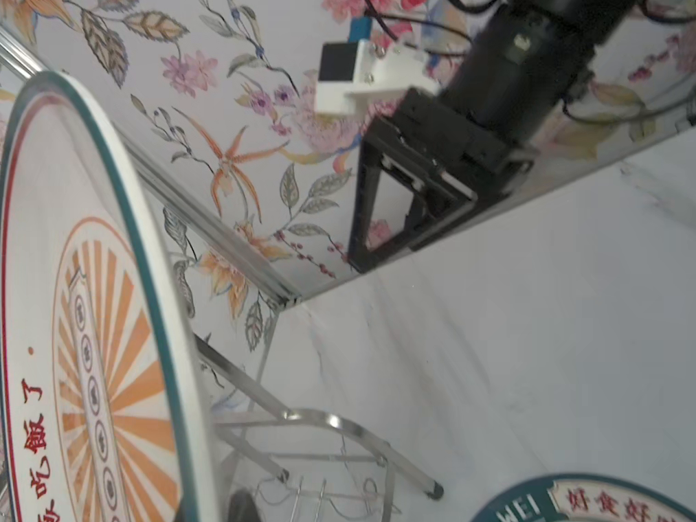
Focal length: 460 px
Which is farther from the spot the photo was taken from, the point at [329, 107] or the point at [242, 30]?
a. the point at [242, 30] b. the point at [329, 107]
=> a
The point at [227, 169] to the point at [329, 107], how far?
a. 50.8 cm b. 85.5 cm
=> a
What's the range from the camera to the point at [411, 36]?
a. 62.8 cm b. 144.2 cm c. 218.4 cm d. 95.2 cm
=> a
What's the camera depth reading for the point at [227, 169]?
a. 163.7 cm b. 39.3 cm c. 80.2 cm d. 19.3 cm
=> c
